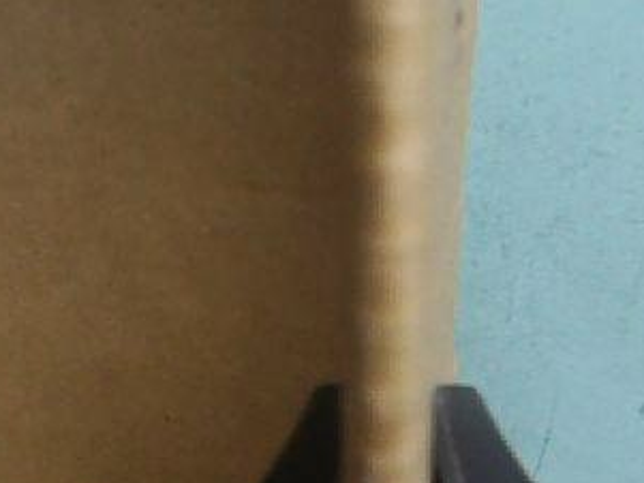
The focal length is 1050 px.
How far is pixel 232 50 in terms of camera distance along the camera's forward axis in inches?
5.97

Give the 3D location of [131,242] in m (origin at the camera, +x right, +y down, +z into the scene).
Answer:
(-0.029, 0.000, 0.163)

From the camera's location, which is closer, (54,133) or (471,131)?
(54,133)

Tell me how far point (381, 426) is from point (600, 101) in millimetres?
333

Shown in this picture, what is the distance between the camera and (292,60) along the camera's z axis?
0.151m

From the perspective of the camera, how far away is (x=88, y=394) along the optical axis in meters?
0.172

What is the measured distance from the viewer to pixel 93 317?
0.550 feet

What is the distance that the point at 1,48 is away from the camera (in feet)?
0.513

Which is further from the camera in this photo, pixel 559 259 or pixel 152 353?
pixel 559 259

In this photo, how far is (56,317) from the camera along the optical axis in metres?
0.168

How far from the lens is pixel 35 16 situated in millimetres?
154

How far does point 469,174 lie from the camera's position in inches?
15.79

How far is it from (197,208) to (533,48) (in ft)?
0.921

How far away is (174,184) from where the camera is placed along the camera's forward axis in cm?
15.9

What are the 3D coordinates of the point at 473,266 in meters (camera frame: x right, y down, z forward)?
(0.057, 0.009, 0.393)

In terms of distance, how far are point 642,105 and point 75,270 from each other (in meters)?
0.297

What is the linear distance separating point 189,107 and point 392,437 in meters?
0.073

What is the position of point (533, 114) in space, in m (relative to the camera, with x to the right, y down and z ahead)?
(0.082, -0.050, 0.405)

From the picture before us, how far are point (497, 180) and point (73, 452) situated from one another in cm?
25.5

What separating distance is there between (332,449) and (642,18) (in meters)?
0.354
